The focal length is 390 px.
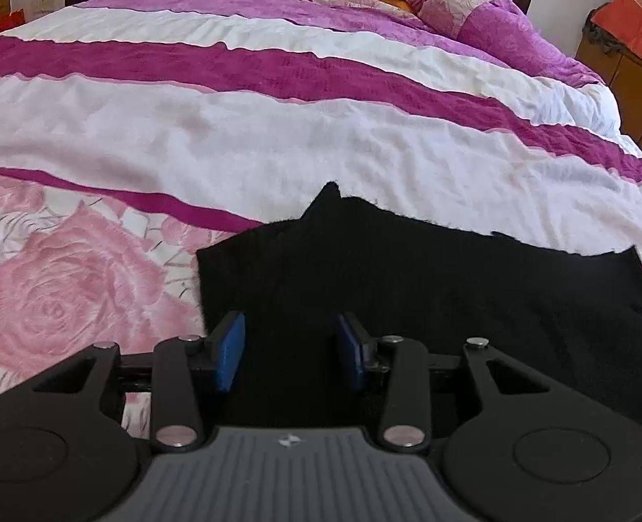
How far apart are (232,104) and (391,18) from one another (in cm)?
85.0

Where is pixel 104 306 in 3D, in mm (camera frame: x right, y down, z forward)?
(-108, 25, 172)

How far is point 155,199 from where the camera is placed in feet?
0.77

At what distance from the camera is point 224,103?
0.34 meters

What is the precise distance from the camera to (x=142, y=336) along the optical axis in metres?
0.17

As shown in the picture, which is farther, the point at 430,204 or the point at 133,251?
the point at 430,204

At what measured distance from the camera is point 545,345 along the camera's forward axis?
201 millimetres

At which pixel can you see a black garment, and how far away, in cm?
(421, 299), 20.7 cm

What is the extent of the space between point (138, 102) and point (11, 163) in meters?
0.14

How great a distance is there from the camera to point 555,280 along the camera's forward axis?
0.26m

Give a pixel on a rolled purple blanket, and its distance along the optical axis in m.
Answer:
(462, 5), 0.823 m

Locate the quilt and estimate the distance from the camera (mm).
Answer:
[60, 279], 173 mm

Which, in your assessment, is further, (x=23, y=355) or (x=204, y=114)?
(x=204, y=114)

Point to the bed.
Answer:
[240,124]

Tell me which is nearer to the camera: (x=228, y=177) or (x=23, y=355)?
(x=23, y=355)

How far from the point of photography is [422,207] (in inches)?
11.51

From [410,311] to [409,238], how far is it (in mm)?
62

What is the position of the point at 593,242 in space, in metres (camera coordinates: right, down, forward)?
(0.282, -0.013, 0.326)

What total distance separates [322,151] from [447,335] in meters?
0.19

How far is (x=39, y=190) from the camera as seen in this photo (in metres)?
0.21

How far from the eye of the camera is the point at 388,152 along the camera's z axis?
12.82 inches
